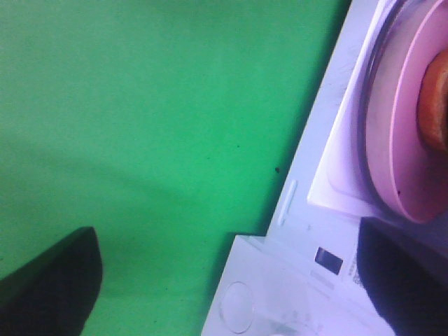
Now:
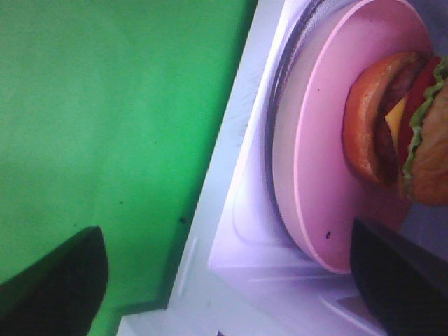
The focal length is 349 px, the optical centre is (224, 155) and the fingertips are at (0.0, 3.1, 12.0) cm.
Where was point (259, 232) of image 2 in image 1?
[345, 185]
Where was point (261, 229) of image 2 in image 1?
[347, 183]
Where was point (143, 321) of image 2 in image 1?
[253, 239]
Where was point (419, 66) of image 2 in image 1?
out of view
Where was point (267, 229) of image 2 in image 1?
[351, 184]
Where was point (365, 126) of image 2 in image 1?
[441, 97]
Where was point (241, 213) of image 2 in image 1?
[333, 164]
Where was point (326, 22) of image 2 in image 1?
[420, 7]
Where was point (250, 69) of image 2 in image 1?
[350, 43]
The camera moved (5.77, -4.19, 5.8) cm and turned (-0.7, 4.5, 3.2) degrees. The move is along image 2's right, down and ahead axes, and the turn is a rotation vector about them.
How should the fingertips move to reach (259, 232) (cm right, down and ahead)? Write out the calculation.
In image 1: (345, 185)
Lens distortion: small
Corrected for the turn = (345, 185) rotated by (0.7, -4.5, -3.2) degrees = (316, 174)
Shift in y = 174 - 232 = -58 px
Pixels from centre = 174 - 155 = 19 px
Depth = (focal length · move down - pixels from centre · move ahead) / shift = (349 · (-4.19) - 19 · 5.8) / (-58) = (-1462.31 - 110.2) / (-58) = -1572.51 / (-58) = 27.1 cm
Right of the camera = (x - centre x) · depth / focal length = (259 - 224) · 27.1 / 349 = 2.7 cm
Down from the camera = (y - centre y) · depth / focal length = (232 - 155) · 27.1 / 349 = 6.0 cm
Offset = (right, down, depth) - fingertips = (2.7, 6.0, 27.1) - (0.0, 3.1, 12.0) = (2.7, 2.9, 15.1) cm
If I closed now, would that point be between the fingertips? no
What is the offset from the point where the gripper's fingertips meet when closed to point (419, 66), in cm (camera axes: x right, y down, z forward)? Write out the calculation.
In image 1: out of view, so can't triangulate
Depth by eye ≈ 28.8 cm
Right of the camera ≈ 15.9 cm
Down from the camera ≈ -7.2 cm
Offset = (right, down, depth) - fingertips = (15.9, -7.2, 28.8) - (0.0, 3.1, 12.0) = (15.9, -10.3, 16.8) cm
If I closed now, would that point be between the fingertips? no
